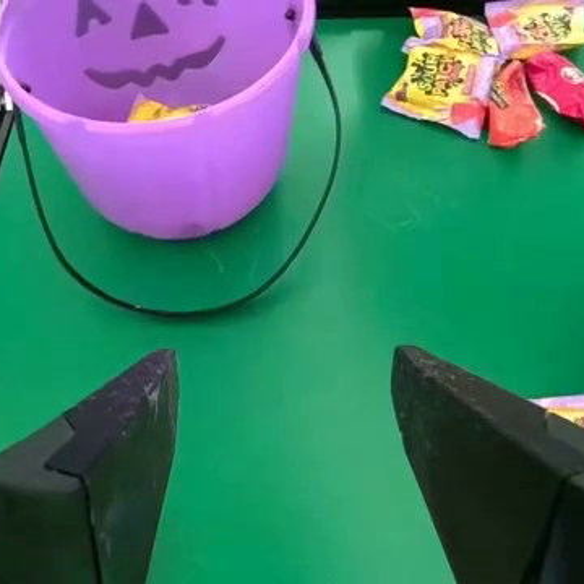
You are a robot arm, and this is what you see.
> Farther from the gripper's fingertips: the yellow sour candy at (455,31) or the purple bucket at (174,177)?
The yellow sour candy
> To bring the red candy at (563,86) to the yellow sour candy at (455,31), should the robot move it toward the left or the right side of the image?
Left
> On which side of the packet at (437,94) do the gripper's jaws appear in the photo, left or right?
Left
